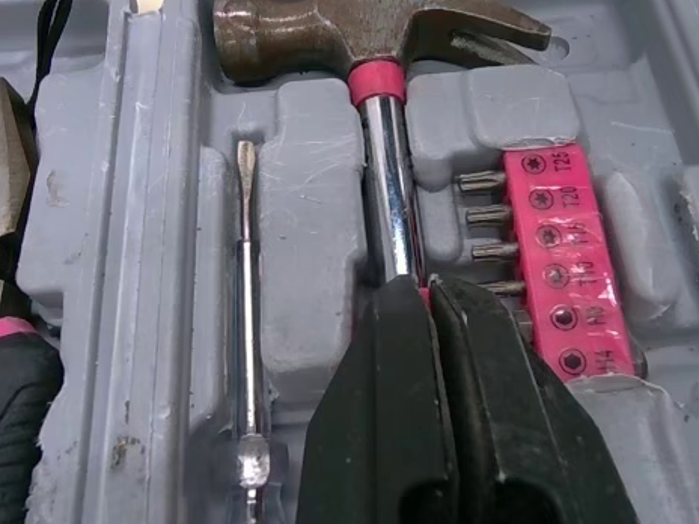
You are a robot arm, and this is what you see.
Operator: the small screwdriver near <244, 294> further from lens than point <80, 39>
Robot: No.
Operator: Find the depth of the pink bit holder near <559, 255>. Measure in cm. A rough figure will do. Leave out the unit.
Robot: 11
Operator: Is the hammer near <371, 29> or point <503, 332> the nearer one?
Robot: point <503, 332>
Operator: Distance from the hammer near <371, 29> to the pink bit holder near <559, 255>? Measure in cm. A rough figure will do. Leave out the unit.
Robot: 6
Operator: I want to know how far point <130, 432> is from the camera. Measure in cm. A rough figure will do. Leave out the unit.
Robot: 10
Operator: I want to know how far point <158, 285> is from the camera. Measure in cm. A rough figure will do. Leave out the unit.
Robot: 11
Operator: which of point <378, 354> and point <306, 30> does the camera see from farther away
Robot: point <306, 30>
